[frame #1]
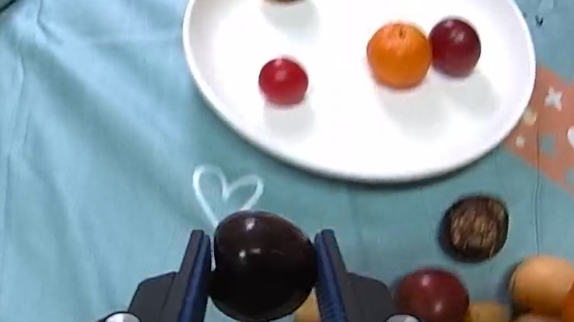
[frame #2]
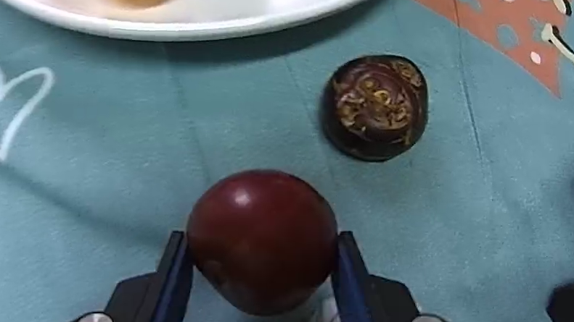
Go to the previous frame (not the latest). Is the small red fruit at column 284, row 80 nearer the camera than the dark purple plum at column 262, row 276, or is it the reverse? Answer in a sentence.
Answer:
For the small red fruit at column 284, row 80 versus the dark purple plum at column 262, row 276, closer to the camera is the dark purple plum.
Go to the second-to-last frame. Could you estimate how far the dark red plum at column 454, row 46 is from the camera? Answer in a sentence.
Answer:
The picture puts the dark red plum at column 454, row 46 at a depth of 10.9 inches.
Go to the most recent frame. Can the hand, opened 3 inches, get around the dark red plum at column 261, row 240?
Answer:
yes
